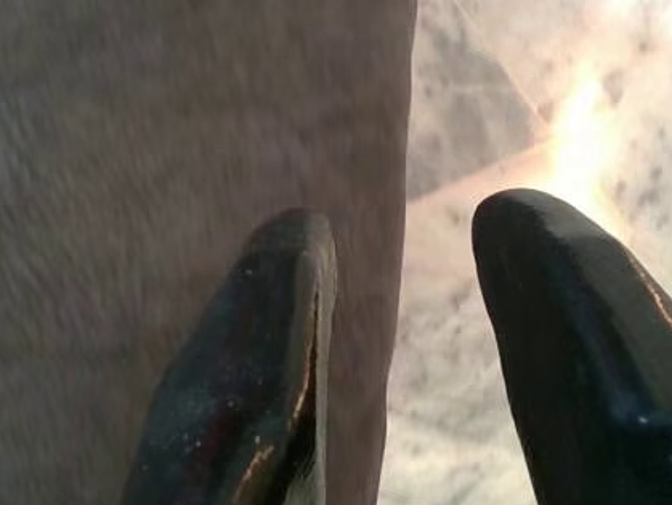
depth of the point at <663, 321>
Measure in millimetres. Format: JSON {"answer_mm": 64}
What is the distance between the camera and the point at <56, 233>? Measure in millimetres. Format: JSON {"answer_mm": 120}
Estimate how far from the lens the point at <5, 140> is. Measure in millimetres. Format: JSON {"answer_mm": 122}
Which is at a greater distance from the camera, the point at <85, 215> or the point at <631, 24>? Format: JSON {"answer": "point at <631, 24>"}
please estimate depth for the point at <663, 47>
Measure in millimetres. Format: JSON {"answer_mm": 834}
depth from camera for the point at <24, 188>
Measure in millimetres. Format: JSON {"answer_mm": 120}
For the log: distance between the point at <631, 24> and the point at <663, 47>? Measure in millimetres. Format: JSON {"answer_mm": 51}
